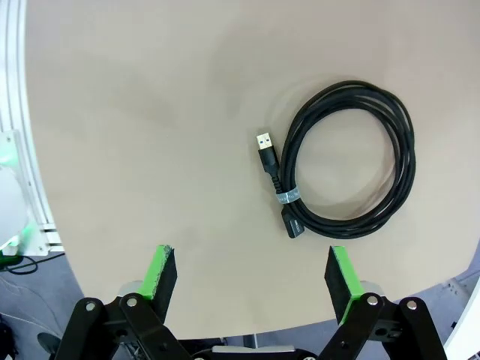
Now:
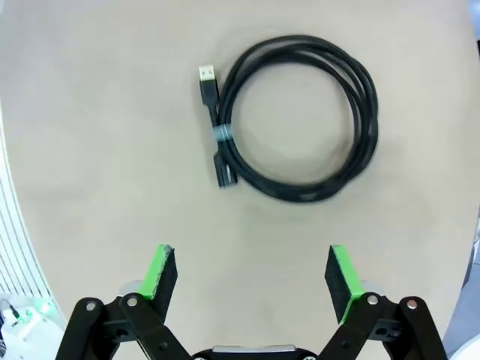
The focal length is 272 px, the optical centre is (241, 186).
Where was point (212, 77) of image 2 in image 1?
moved
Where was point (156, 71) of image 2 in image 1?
out of view
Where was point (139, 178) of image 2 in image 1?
out of view
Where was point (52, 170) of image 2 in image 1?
out of view
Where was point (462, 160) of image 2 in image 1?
out of view
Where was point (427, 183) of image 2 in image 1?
out of view
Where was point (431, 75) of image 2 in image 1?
out of view
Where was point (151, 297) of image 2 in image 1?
on the gripper
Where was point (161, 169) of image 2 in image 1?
out of view
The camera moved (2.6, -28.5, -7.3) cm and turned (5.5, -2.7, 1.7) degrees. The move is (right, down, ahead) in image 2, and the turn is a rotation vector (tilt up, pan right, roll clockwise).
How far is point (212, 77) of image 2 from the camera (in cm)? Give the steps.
Same point in image 1: it moved, so can't triangulate
Depth by eye ≈ 21.9 cm
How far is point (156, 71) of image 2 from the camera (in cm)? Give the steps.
Same point in image 1: out of view, so can't triangulate
Depth by eye ≈ 22.3 cm
